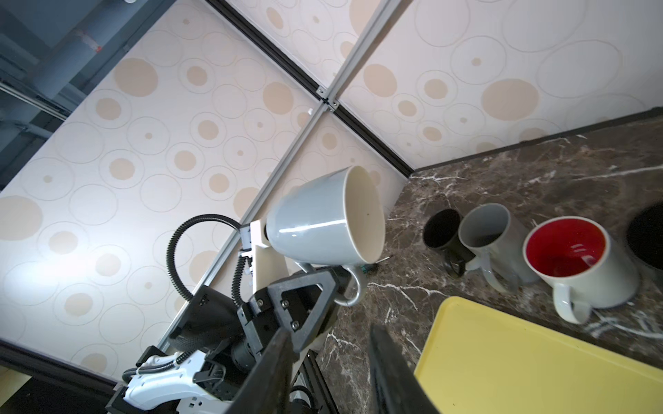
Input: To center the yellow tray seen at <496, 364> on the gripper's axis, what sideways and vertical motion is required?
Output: The gripper should go 252 mm right and 272 mm down.
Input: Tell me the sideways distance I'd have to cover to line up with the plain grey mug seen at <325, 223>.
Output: 2 mm left, approximately.
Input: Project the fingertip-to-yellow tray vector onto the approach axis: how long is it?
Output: 146 mm along the approach axis.
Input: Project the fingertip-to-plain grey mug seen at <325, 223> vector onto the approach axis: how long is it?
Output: I'd say 98 mm.
